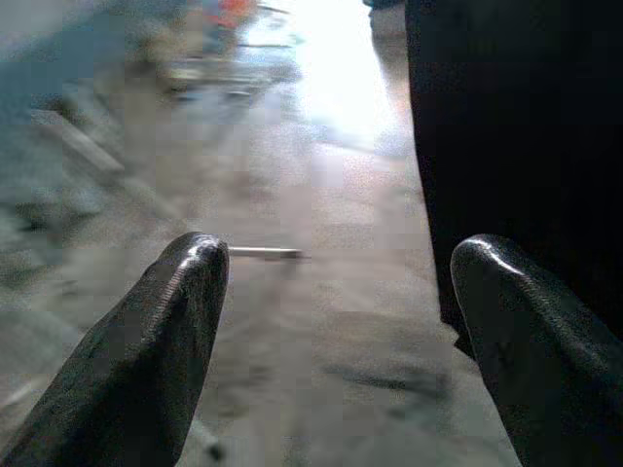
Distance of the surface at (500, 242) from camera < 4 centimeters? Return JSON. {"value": false}
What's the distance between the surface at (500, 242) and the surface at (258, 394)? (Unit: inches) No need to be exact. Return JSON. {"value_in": 33}
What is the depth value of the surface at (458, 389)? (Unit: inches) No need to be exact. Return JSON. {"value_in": 31}
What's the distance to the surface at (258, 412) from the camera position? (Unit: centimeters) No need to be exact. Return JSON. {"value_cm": 82}
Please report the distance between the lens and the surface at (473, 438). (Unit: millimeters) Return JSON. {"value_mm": 748}
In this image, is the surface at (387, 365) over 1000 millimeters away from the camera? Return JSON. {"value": false}
